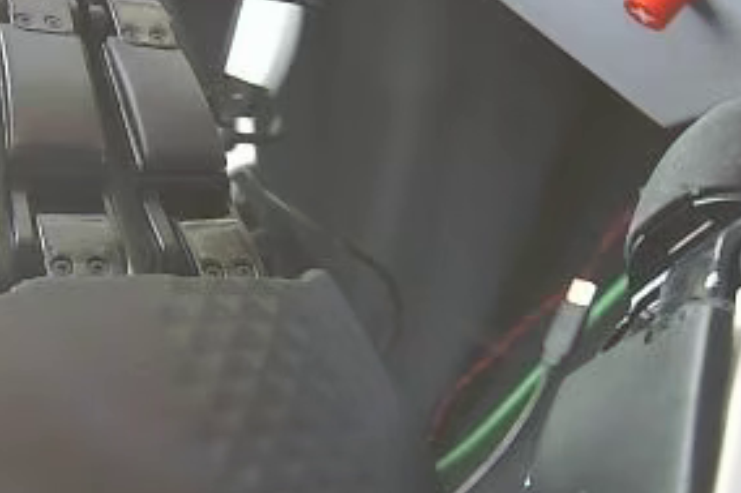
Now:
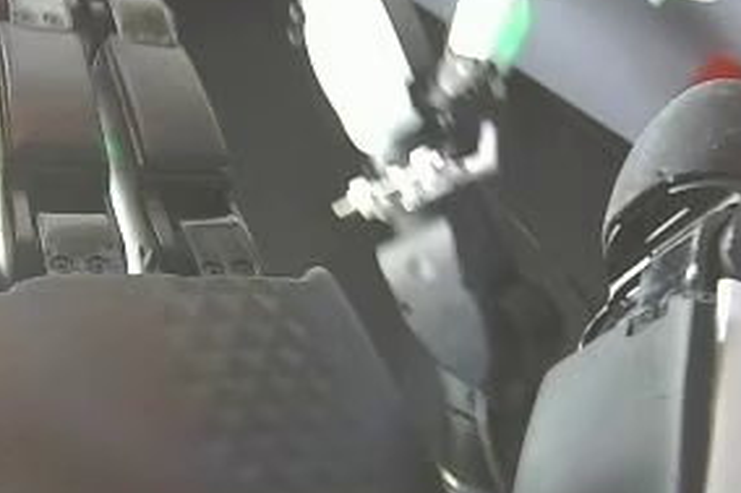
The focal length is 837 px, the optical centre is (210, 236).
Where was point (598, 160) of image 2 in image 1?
[534, 61]
